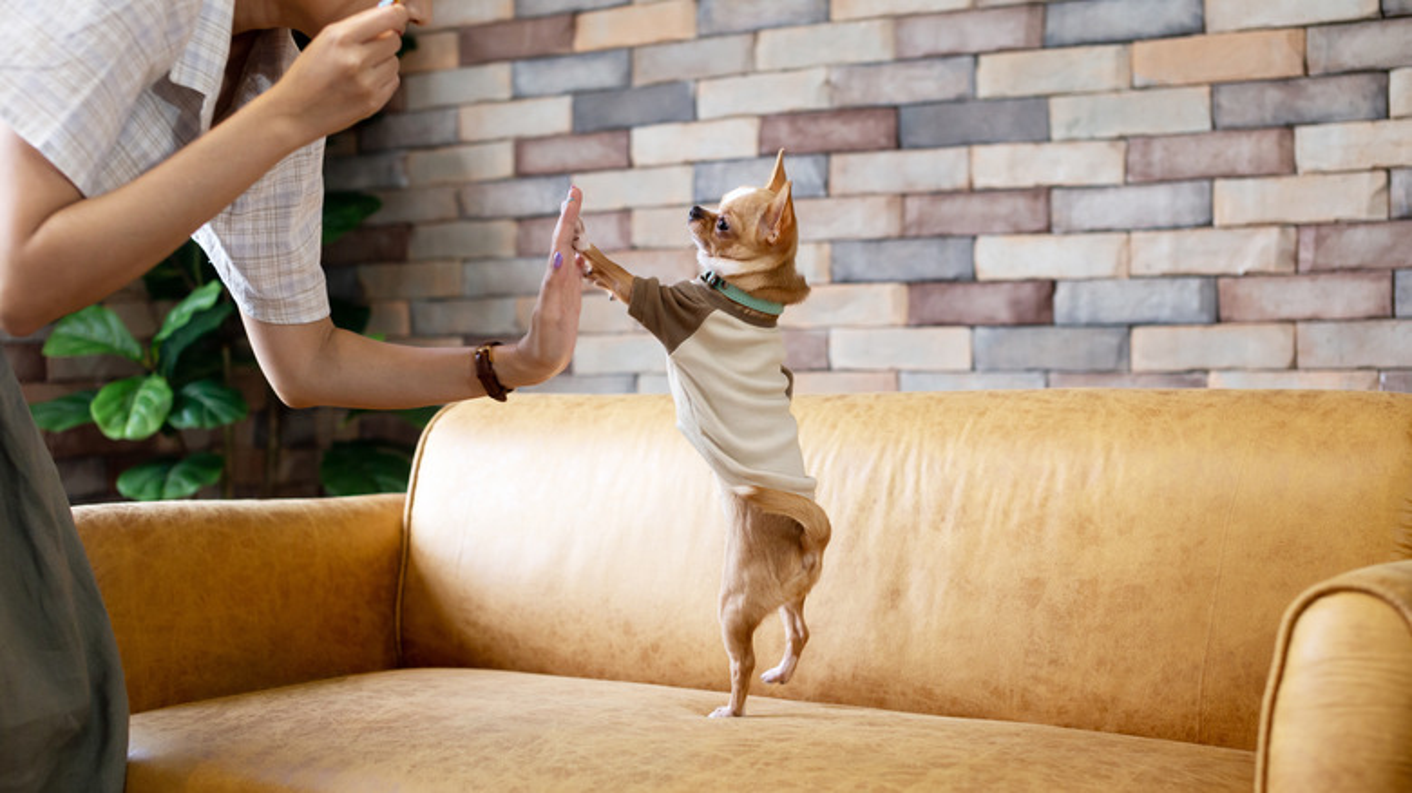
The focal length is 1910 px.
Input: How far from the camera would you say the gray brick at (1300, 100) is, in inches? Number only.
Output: 87.7
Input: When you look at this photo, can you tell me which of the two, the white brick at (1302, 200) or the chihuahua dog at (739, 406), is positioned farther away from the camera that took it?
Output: white brick
